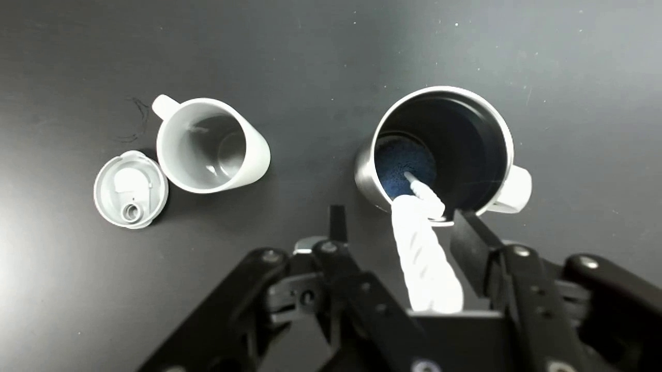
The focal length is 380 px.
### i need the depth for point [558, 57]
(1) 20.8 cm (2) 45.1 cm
2

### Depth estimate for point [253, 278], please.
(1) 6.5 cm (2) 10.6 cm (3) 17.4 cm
2

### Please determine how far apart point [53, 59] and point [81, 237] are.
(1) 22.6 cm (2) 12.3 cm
1

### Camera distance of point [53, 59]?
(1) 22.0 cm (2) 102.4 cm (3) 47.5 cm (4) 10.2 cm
3

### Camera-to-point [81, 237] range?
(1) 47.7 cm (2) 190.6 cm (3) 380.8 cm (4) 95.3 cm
1

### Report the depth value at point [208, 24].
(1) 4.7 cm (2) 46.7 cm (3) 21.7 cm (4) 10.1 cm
2

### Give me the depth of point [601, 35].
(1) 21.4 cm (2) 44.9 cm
2

